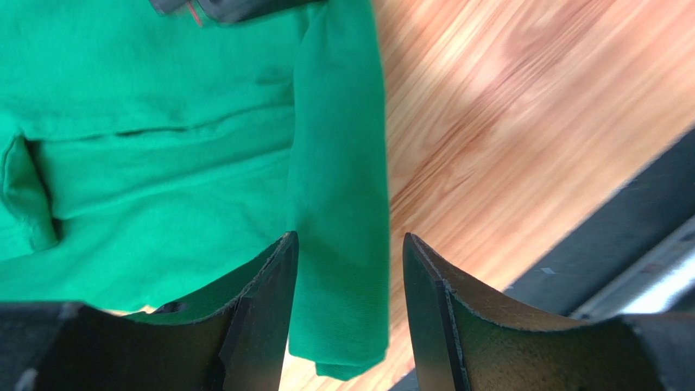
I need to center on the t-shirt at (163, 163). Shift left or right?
left
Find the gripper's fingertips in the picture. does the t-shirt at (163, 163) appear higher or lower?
higher
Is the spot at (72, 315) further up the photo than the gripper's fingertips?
no
